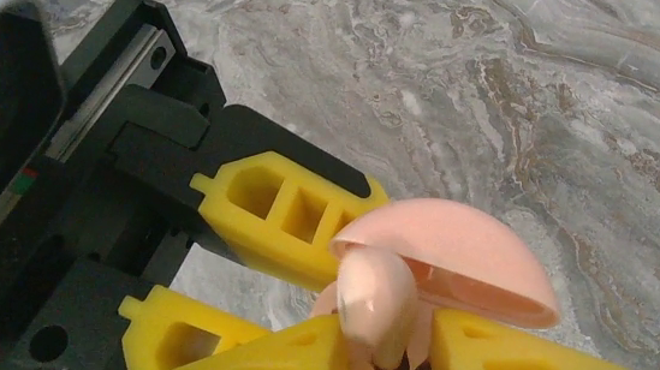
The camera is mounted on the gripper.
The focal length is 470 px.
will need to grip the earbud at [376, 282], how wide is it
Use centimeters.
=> Just about 1.4 cm.
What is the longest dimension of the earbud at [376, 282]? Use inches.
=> It measures roughly 0.9 in.
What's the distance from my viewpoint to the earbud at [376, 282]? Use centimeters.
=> It's roughly 8.0 cm from the lens.
